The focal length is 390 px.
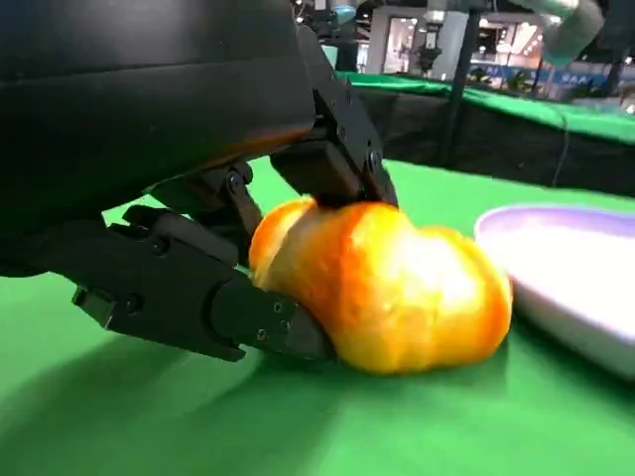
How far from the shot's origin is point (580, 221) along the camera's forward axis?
0.273 metres

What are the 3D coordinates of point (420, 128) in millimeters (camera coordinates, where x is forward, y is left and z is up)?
(862, -215, 246)

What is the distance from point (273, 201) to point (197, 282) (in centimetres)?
22.7

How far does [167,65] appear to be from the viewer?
6.2 cm

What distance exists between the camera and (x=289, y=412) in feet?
0.375

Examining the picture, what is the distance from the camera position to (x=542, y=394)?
13.2cm

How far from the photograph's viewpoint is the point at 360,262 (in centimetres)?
11.5

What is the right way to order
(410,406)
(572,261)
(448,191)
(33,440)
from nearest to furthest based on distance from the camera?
(33,440), (410,406), (572,261), (448,191)

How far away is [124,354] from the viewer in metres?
0.130

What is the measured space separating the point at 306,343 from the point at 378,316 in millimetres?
22

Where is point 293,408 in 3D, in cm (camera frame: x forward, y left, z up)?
(11.6, 0.9, -5.1)

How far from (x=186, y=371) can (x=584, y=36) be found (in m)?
1.607

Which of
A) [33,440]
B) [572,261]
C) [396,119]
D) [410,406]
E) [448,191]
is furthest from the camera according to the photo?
[396,119]

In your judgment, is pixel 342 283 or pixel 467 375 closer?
pixel 342 283

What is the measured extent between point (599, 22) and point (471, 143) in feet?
2.788

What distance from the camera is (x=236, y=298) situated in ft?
0.304

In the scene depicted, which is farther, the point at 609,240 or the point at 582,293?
the point at 609,240

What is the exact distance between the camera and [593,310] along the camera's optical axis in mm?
187

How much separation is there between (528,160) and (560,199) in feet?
1.384

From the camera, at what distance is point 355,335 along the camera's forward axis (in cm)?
11.6

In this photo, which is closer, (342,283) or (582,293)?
(342,283)

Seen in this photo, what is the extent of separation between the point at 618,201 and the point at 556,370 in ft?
1.325

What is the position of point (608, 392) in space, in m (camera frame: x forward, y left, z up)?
(0.136, -0.101, -0.054)
